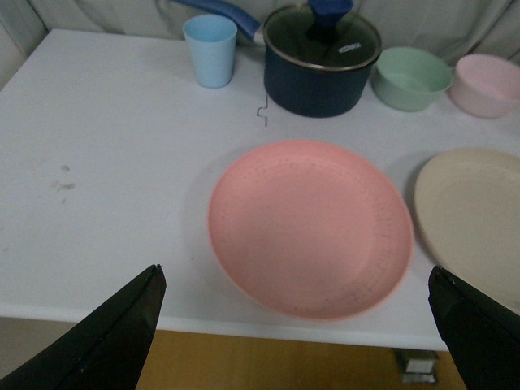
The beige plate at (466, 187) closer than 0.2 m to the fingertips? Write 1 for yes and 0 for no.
0

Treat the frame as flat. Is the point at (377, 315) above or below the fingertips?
below

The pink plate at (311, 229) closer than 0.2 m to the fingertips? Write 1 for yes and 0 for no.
0

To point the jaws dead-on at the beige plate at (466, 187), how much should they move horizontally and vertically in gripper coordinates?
right 0.262 m, down 0.126 m

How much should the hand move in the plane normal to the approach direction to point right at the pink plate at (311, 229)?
right 0.052 m, down 0.152 m

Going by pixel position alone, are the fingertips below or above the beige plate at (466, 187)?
below

